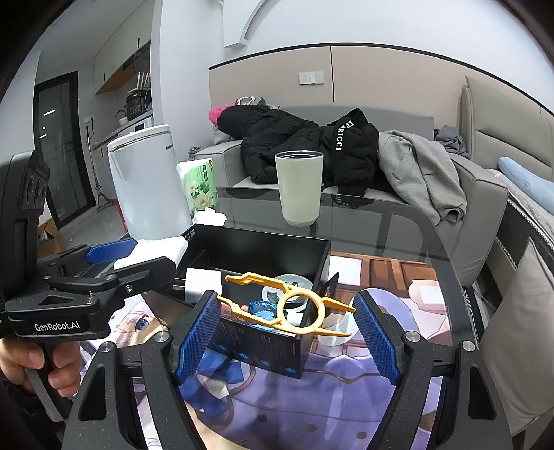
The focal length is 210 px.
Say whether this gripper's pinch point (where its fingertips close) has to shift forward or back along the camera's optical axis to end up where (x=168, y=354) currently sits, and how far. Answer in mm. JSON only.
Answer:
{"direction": "back", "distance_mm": 67}

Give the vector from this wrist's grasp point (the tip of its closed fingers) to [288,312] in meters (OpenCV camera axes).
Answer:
(0.000, 0.034, 0.067)

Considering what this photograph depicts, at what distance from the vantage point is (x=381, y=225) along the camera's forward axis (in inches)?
15.24

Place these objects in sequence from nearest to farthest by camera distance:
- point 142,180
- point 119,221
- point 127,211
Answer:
point 142,180
point 127,211
point 119,221

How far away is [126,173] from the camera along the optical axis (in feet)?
0.886

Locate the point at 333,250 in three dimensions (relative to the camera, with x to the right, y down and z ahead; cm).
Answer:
(7.2, 1.7, 32.3)

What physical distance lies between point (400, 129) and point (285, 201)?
3.617ft

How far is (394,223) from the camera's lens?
39.0cm

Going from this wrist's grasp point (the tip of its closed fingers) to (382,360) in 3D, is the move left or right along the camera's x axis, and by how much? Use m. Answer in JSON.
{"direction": "right", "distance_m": 0.037}

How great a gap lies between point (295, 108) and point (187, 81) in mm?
881

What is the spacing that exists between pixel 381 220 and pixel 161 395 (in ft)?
1.428

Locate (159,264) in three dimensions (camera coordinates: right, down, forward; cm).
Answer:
(-8.4, 1.7, 12.1)

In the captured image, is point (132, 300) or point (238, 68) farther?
point (238, 68)

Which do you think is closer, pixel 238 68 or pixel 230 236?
pixel 230 236

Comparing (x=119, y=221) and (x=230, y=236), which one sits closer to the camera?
(x=230, y=236)

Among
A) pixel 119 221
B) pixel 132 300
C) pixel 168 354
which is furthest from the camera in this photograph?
pixel 119 221

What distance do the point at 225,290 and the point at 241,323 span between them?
0.436 feet

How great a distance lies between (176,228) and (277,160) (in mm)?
230

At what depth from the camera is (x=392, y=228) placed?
1.226ft

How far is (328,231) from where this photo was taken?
0.373m

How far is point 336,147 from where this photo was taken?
710 mm

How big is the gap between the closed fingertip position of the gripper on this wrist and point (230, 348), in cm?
8.1

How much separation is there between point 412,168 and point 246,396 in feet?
2.684

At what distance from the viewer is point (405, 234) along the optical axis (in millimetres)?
354

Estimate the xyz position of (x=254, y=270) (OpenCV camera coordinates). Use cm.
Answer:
(-4.1, 3.9, 26.6)

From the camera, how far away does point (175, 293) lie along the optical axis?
0.731ft

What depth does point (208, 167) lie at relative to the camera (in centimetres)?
44.4
